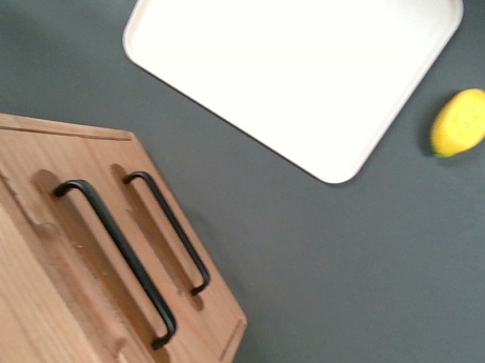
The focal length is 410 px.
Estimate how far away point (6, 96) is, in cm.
64.6
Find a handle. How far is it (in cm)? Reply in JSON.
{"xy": [82, 185], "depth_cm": 34.3}
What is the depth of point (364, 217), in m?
0.565
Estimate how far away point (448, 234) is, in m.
0.545
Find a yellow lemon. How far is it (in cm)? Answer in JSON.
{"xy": [464, 122], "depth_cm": 47.6}
